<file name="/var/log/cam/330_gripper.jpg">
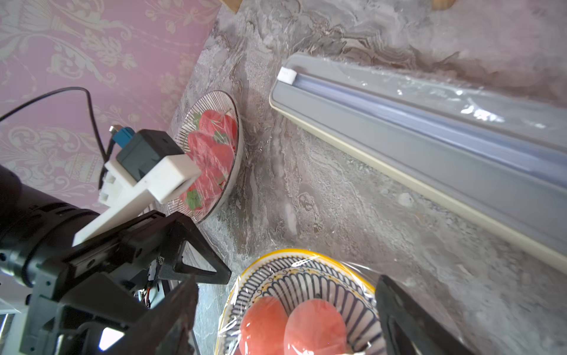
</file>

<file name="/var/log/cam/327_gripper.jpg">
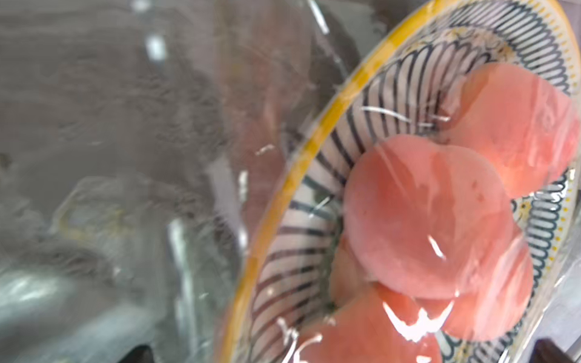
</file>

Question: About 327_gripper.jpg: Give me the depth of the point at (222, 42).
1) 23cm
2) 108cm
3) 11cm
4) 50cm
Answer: 3) 11cm

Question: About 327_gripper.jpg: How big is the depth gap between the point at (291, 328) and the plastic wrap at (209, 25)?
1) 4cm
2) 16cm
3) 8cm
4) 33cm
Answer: 1) 4cm

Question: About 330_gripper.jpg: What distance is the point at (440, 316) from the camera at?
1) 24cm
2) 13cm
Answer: 2) 13cm

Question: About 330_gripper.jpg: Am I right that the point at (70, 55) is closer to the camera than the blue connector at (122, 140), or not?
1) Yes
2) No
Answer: 2) No

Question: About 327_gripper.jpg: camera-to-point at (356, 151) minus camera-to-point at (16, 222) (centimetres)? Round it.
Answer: 3cm

